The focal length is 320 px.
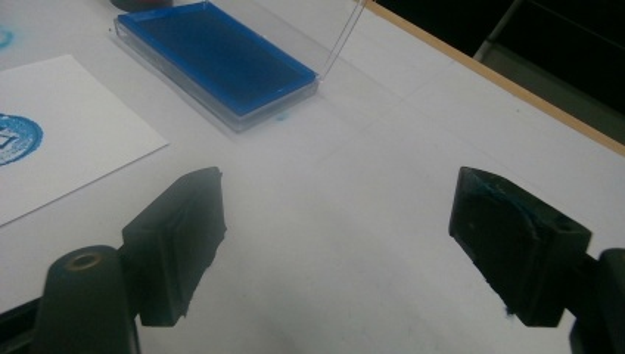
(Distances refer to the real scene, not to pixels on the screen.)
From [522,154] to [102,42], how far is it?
359 millimetres

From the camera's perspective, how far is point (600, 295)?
6.1 centimetres

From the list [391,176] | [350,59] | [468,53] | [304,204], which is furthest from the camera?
[468,53]

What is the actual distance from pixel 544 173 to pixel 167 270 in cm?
31.5

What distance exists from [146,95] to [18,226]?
10.7 centimetres

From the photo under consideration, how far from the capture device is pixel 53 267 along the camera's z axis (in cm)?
6.0

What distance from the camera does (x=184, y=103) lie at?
215 mm

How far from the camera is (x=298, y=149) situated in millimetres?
216

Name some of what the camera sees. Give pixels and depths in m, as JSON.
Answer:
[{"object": "white paper sheet", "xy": [65, 129], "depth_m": 0.177}]

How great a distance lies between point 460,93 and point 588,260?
0.302 meters

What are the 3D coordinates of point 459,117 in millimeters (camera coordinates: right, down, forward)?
(140, -57, 302)

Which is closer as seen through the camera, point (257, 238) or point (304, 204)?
point (257, 238)

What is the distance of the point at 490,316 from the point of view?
0.559ft

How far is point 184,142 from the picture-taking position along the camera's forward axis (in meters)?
0.194

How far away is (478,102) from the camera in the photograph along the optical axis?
1.087 feet

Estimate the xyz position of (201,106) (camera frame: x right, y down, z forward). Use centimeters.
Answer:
(-7.5, -4.9, 21.8)

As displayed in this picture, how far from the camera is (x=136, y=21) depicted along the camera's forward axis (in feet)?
0.782

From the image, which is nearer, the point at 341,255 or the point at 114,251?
the point at 114,251
